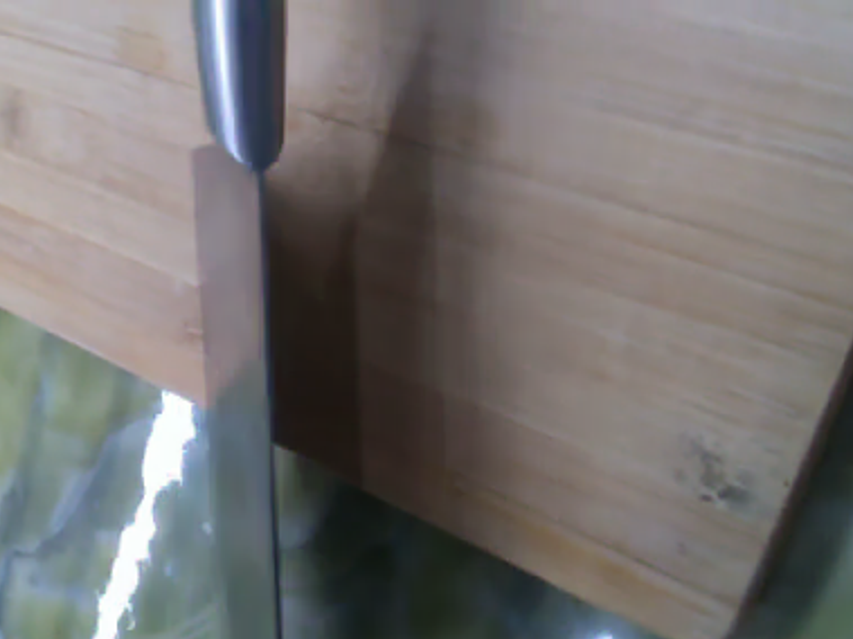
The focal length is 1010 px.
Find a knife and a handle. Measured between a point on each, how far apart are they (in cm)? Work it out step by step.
Knife: at (255, 145), depth: about 21.2 cm
Handle: at (250, 57), depth: about 20.2 cm
Difference across the image: about 1.5 cm
Depth difference = 21.2 - 20.2 = 1.0 cm
Total distance = sqrt(difference across the image^2 + depth difference^2) = sqrt(1.5^2 + 1.0^2) = 1.8 cm
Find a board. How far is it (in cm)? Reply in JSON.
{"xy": [595, 181], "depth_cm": 23.9}
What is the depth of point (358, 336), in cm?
28.5
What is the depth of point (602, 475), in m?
0.25
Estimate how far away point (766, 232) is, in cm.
22.0
